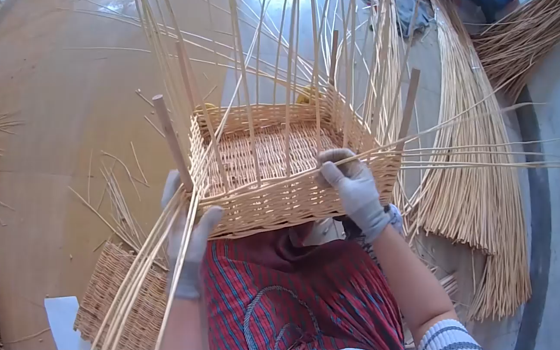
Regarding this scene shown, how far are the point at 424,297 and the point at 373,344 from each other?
18.3 cm

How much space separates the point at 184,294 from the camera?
366 millimetres

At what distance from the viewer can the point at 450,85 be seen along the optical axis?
1038 mm

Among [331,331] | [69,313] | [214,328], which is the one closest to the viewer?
[214,328]

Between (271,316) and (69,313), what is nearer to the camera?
(271,316)

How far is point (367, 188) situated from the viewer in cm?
41.2

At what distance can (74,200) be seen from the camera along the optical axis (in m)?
0.825

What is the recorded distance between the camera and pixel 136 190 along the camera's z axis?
0.865m

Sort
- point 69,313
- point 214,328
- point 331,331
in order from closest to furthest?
point 214,328, point 331,331, point 69,313

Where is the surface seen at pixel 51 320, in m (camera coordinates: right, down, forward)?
(-0.923, 0.570, 0.653)

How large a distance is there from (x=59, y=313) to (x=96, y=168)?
617 millimetres

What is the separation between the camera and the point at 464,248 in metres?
0.938

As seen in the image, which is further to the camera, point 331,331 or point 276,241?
point 276,241

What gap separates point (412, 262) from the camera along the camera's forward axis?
376 millimetres

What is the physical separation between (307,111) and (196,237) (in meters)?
0.550

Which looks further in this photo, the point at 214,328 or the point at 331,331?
the point at 331,331

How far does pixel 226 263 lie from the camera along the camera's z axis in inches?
18.55

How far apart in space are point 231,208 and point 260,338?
0.264 meters

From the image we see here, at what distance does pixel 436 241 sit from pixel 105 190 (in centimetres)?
132.0

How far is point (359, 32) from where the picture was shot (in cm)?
106.3

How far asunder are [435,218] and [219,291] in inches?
34.07

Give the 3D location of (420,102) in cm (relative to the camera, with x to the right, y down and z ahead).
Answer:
(64.3, -34.5, 106.6)

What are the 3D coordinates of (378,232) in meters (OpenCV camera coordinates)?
(0.155, 0.085, 0.388)
